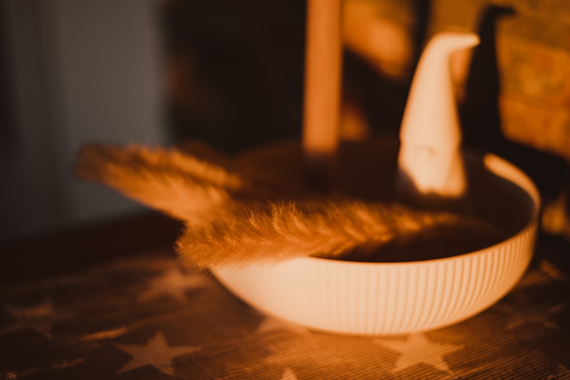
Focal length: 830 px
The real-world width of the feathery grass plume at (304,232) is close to 36 millimeters.
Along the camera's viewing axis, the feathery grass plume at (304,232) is 559 millimeters out.
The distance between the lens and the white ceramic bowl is 550 millimeters.
